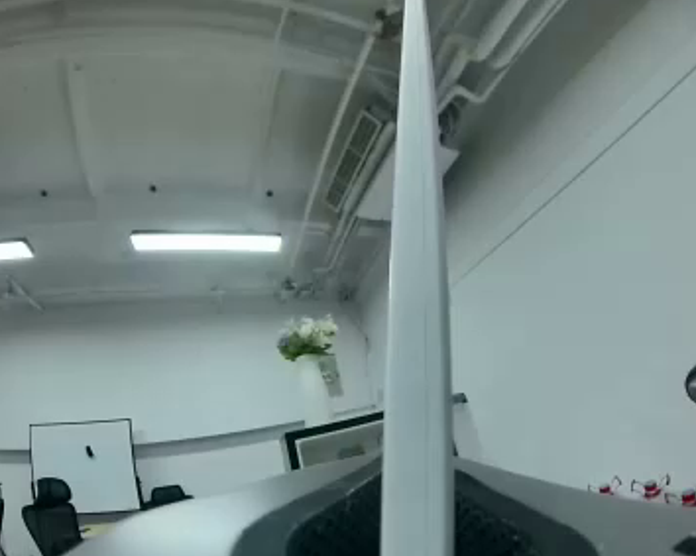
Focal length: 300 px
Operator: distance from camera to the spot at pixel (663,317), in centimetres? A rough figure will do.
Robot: It's about 95 centimetres away.
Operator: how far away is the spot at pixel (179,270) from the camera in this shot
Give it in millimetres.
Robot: The spot at pixel (179,270) sits about 3211 millimetres away.
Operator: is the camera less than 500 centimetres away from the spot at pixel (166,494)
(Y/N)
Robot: Y
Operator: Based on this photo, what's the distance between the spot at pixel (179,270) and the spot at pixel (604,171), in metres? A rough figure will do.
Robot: About 3.87 metres, straight-line.
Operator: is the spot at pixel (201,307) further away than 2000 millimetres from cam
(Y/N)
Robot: Y
